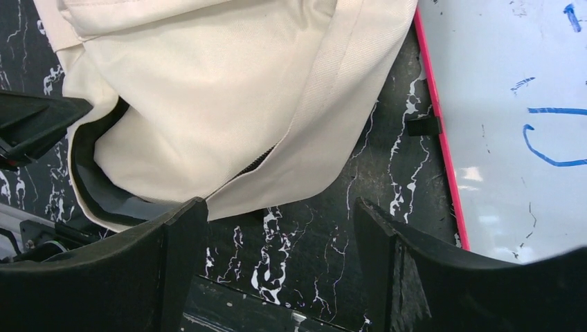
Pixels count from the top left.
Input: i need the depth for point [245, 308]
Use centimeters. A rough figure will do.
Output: 37
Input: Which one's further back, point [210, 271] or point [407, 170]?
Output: point [210, 271]
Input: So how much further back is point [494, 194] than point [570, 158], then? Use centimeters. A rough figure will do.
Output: 4
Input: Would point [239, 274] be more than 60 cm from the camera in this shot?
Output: no
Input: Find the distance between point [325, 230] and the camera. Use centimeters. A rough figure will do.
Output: 31
